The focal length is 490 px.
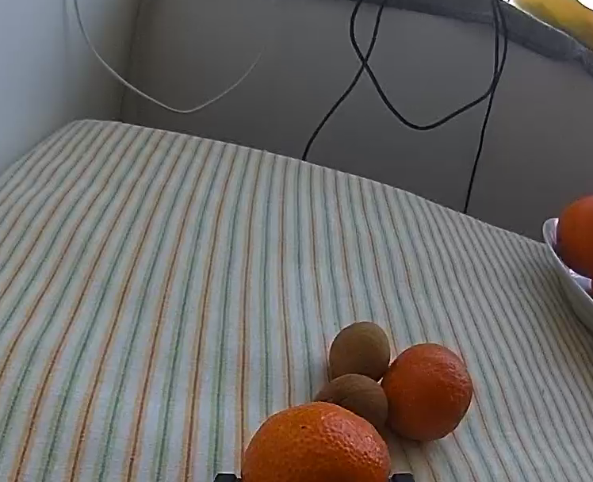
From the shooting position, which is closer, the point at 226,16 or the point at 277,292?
the point at 277,292

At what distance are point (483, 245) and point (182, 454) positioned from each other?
0.277m

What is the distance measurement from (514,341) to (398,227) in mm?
108

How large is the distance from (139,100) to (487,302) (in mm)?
425

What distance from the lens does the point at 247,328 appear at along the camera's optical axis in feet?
0.674

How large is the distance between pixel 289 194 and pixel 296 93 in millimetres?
241

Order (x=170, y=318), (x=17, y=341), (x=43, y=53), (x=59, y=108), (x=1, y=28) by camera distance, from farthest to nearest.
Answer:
1. (x=59, y=108)
2. (x=43, y=53)
3. (x=1, y=28)
4. (x=170, y=318)
5. (x=17, y=341)

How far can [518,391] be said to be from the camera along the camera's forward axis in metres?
0.221

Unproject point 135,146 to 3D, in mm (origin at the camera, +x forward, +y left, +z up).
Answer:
(323, 110, 70)

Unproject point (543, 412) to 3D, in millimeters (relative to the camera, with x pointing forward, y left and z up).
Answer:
(214, -127, -82)

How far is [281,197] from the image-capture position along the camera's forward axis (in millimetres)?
312

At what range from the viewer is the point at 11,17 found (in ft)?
0.742

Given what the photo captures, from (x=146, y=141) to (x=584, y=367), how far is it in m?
0.329

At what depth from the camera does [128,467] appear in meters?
0.135

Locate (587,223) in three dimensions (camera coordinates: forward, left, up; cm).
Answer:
(30.8, -20.7, 2.3)

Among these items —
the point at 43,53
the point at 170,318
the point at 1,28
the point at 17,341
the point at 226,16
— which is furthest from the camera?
the point at 226,16

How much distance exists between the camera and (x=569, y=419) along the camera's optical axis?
214 millimetres

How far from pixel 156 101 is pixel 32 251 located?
0.349 metres

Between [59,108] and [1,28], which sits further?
[59,108]

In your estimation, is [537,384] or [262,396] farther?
[537,384]

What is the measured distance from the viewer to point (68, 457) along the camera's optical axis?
0.131m

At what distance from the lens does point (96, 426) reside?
14.3 cm

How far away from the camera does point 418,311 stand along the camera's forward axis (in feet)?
0.826
